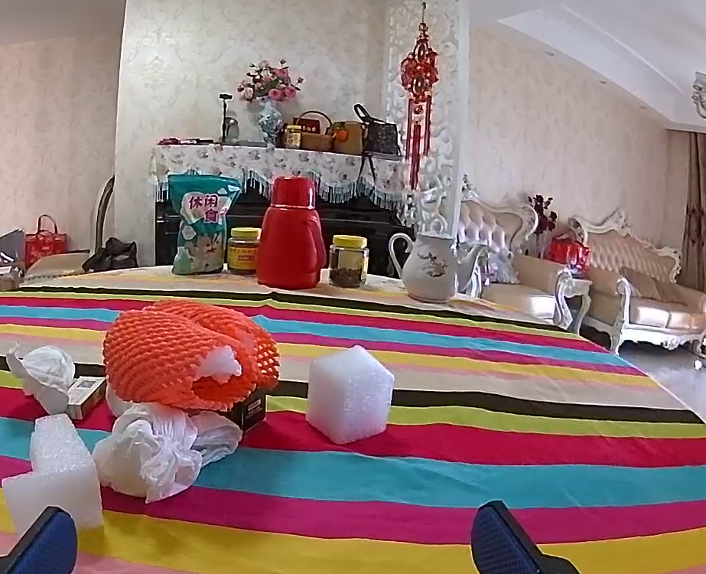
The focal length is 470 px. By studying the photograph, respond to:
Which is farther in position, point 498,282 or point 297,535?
point 498,282

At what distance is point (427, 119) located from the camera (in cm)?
274.3

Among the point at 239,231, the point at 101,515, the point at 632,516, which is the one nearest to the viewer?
the point at 101,515

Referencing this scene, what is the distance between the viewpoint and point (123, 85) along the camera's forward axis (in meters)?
2.54

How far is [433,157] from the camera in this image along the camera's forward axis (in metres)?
2.72

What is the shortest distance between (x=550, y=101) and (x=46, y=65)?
14.677ft

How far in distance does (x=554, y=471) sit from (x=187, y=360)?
0.33 m

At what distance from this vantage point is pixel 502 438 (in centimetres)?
43.5

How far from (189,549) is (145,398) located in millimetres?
114

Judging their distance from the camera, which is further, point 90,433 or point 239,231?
point 239,231

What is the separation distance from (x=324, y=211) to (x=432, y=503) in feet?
8.56

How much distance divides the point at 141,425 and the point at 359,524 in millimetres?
160

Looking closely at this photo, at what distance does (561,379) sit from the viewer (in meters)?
0.62

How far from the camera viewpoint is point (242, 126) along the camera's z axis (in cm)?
283.1

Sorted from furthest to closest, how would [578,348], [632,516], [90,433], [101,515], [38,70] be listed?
[38,70] → [578,348] → [90,433] → [632,516] → [101,515]

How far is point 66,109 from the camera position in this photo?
3.44 m

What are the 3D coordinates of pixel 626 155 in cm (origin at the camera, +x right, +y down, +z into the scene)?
(292.2, -150.9, 428.5)

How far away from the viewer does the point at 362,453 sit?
380mm

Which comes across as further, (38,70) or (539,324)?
(38,70)

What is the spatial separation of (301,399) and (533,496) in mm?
247

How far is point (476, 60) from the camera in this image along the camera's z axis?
3.54 m

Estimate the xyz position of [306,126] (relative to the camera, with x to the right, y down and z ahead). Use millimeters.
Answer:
(-265, -1034, 2902)

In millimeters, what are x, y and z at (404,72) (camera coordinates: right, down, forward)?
(380, -1437, 2915)
